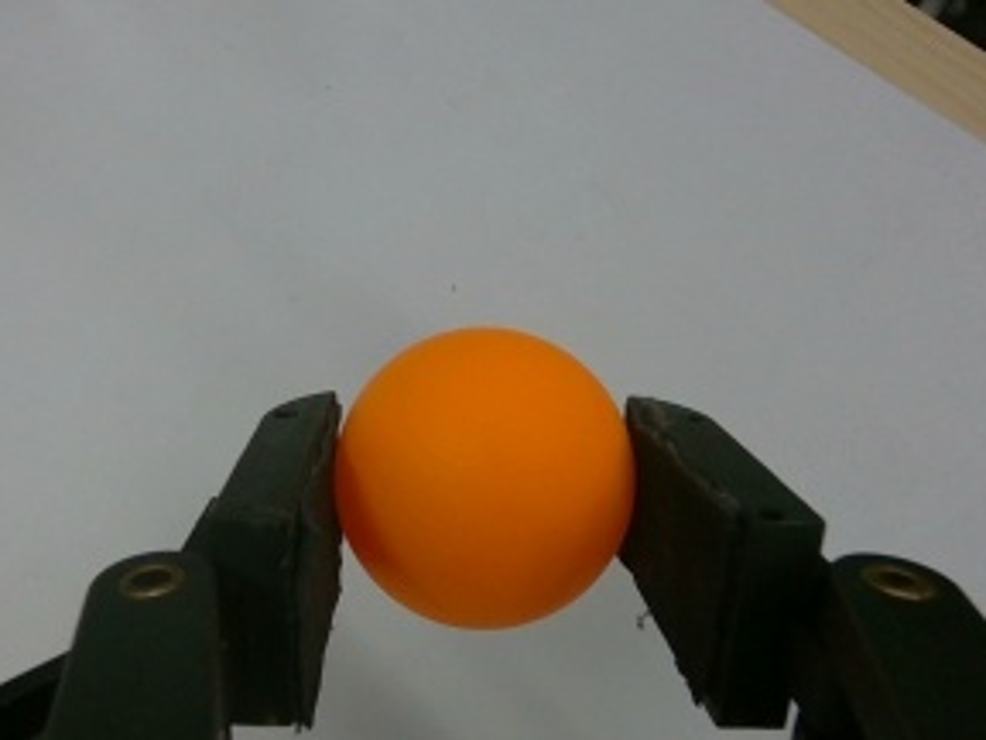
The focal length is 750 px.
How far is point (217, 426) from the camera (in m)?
0.190
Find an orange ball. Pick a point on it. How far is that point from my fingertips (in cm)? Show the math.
Where the fingertips would meet: pixel (478, 453), depth ≈ 11.2 cm
Orange ball: pixel (484, 453), depth ≈ 8.4 cm
Ahead = object depth - fingertip depth = 8.4 - 11.2 = -2.8 cm
Right of the fingertips ≈ -0.2 cm
Down from the fingertips ≈ -0.2 cm
Total distance = sqrt(ahead^2 + right^2 + down^2) = sqrt((-2.8)^2 + (-0.2)^2 + (-0.2)^2) = 2.8 cm
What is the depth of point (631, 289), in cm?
22.6
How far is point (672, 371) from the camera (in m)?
0.215
